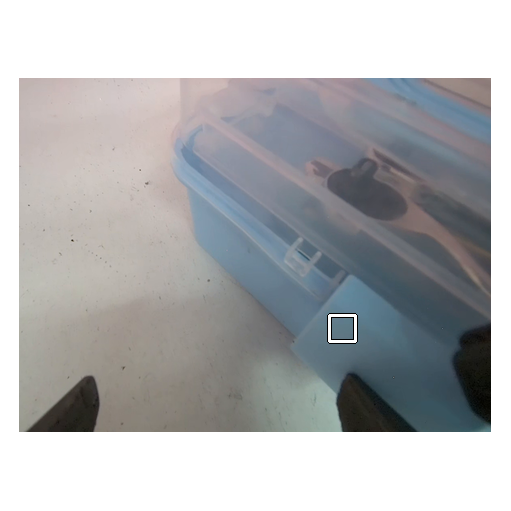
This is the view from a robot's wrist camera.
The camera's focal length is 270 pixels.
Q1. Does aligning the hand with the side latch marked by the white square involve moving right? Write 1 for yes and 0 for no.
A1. 1

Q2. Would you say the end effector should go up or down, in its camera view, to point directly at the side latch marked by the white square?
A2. up

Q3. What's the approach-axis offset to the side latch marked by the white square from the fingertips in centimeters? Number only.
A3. 0.6

